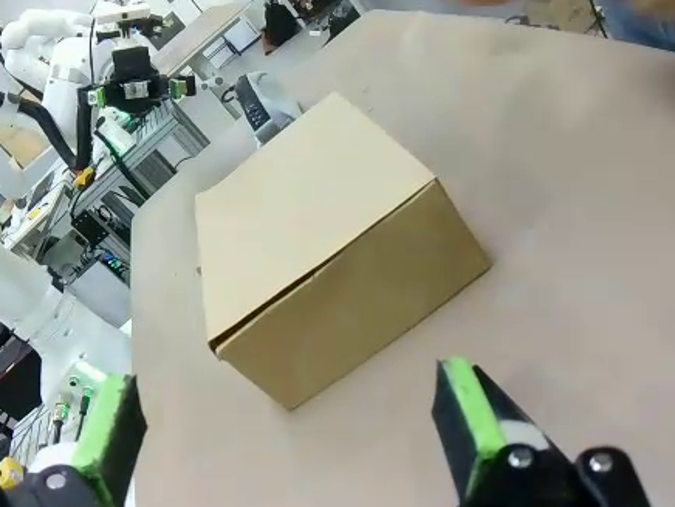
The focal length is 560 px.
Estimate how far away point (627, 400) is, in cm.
23.2
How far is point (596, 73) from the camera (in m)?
0.423
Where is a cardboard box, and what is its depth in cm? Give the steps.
Location: (335, 242)
Endpoints: (208, 333), (426, 169)
Size in the image = √((426 − 208)² + (333 − 169)²) = 273 px
Actual size ≈ 17.9 cm
Depth = focal length × actual size / size in the image = 560 × 17.9 / 273 = 36.7 cm
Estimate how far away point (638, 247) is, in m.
0.289
